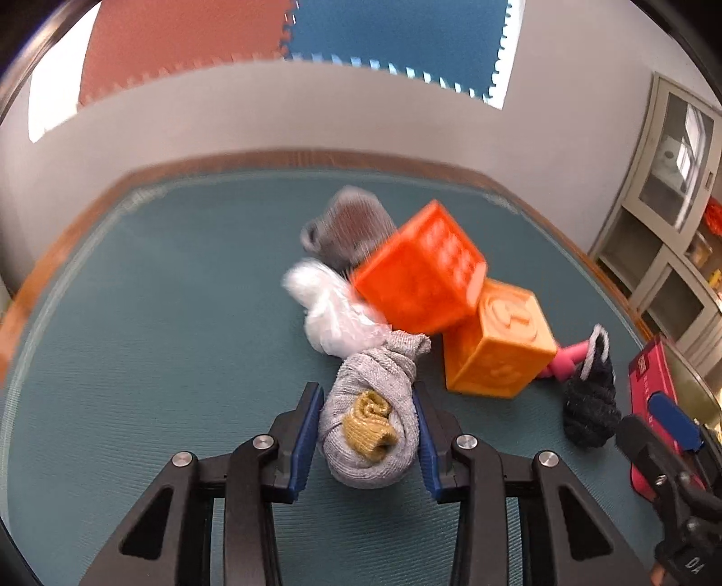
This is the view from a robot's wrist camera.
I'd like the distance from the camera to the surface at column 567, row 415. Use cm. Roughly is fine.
15 centimetres
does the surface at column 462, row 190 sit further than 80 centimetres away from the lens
No
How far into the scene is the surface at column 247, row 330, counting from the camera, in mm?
175 millimetres
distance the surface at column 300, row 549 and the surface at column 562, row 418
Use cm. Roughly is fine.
19 centimetres
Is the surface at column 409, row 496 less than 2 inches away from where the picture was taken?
No
